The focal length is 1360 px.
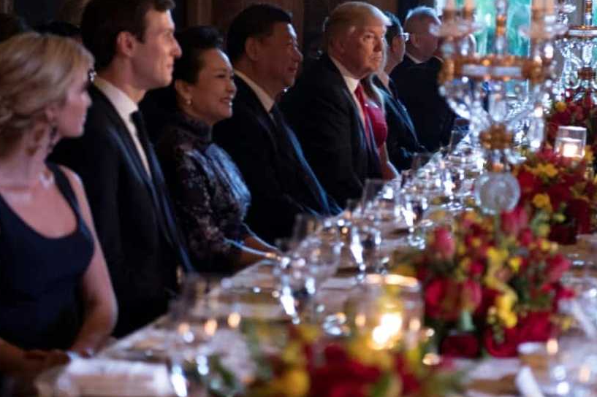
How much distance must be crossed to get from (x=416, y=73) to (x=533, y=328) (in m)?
6.90

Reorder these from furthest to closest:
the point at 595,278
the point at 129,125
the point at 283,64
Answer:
the point at 283,64 → the point at 129,125 → the point at 595,278

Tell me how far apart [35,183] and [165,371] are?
39.6 inches

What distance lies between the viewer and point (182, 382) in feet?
6.79

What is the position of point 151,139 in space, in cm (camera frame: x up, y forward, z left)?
(21, 483, 52)

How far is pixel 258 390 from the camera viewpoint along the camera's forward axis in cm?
158

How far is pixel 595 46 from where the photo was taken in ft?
31.7

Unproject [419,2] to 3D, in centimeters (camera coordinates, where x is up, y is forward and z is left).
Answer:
(169, 1170, -104)

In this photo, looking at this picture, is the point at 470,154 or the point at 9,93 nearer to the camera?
the point at 9,93

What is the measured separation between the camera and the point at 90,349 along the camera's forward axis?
3.08 meters

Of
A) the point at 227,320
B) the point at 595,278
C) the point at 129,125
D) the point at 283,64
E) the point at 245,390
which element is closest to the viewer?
the point at 245,390

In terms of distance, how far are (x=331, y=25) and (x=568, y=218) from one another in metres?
2.71

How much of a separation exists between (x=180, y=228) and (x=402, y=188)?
76 cm

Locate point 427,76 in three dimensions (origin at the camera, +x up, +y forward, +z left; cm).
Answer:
(84, 941, -89)

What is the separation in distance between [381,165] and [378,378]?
221 inches

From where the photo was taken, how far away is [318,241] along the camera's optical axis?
2.65 meters

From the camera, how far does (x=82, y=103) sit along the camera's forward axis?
3152 mm

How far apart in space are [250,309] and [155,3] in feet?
5.46

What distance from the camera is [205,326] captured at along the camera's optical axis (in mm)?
2021

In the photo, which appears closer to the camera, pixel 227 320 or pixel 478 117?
pixel 227 320

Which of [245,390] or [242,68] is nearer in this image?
[245,390]

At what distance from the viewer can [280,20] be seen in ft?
18.6

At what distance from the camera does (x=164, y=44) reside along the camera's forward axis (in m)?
4.02
